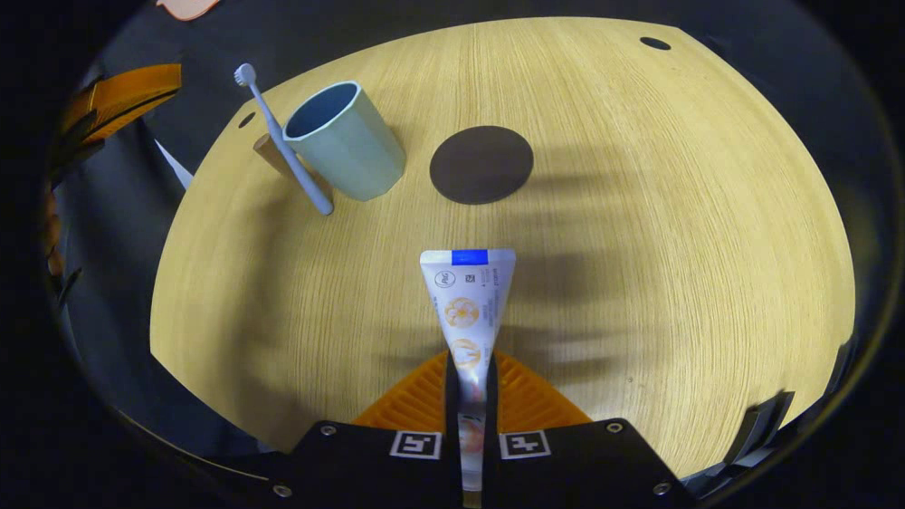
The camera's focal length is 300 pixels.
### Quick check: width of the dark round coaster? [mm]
90 mm

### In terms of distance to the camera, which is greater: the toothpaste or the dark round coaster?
The dark round coaster

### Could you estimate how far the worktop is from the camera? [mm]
174 mm

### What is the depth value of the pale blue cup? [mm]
190 mm

